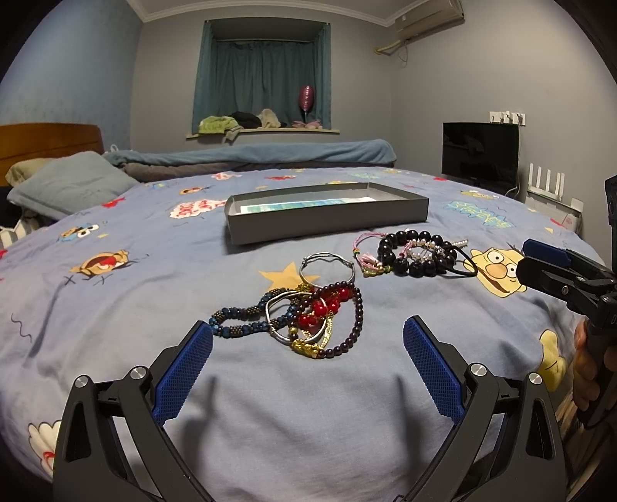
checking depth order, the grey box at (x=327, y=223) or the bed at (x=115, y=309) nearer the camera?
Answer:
Pretty sure it's the bed.
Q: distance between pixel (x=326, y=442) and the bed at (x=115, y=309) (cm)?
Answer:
18.0 cm
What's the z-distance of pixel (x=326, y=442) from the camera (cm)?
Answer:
That's 8.9 cm.
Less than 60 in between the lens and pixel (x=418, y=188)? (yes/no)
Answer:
yes
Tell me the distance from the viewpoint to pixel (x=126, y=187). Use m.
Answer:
Looks like 0.844 m.
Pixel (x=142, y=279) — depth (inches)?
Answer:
It's roughly 7.2 in from the lens.
